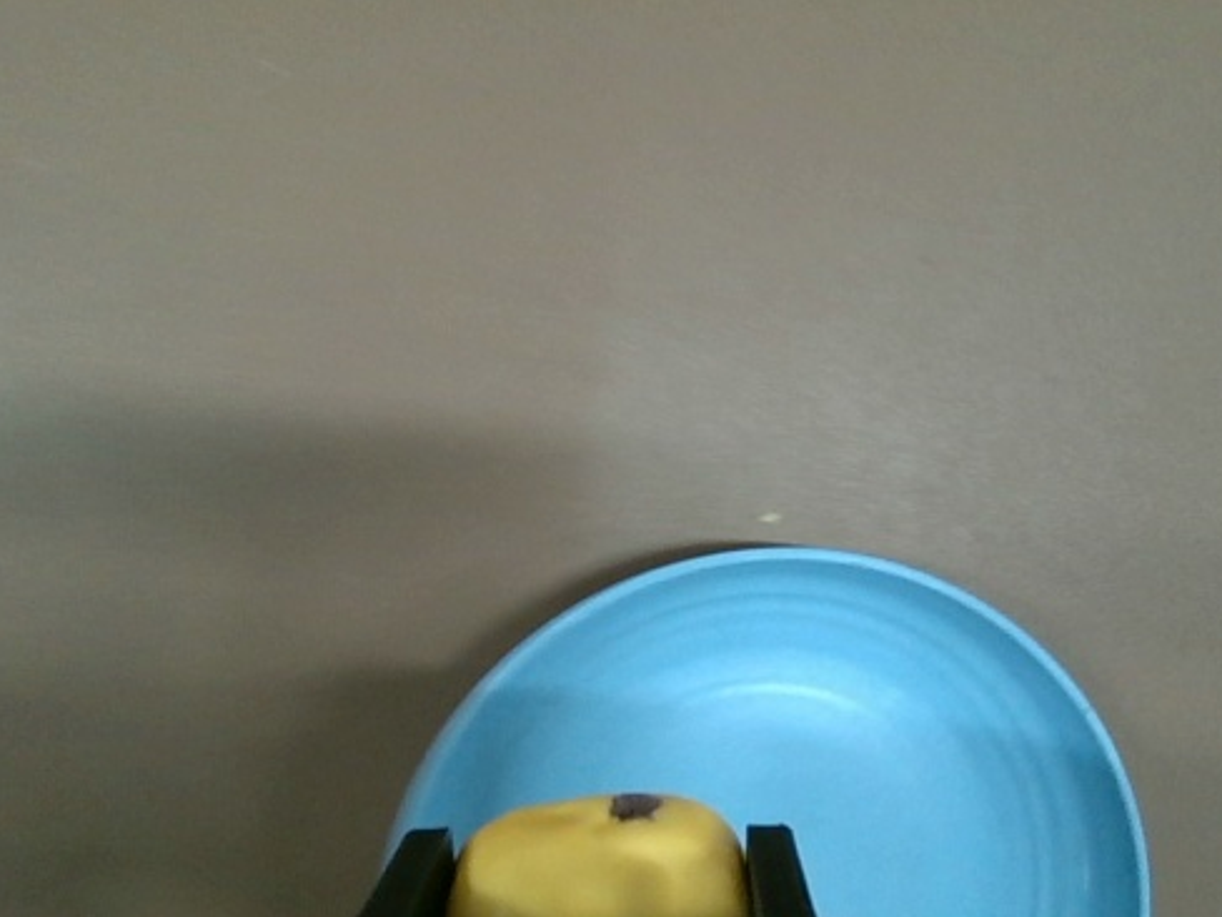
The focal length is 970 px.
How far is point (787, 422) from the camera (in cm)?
25.7
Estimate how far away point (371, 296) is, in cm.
24.8
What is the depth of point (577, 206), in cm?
25.0
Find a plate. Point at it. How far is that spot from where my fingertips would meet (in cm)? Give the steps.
Where the fingertips would meet: at (598, 875), depth ~ 16.4 cm
Plate: at (837, 695), depth ~ 25.5 cm
Forward = object depth - fingertip depth = 25.5 - 16.4 = 9.1 cm
Right of the fingertips ~ 5.7 cm
Down from the fingertips ~ -1.4 cm
Straight-line distance = sqrt(forward**2 + right**2 + down**2) = sqrt(9.1**2 + 5.7**2 + (-1.4)**2) = 10.8 cm
